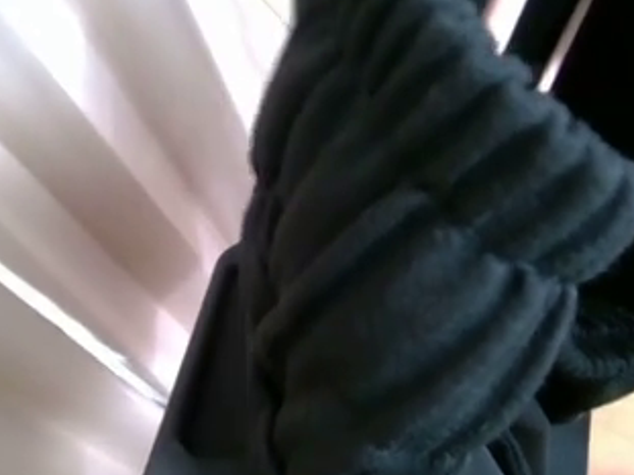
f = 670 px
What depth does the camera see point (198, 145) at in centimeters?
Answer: 99.5 cm
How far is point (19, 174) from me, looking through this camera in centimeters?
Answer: 76.4 cm
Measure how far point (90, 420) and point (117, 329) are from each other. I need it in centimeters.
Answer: 17.0 cm
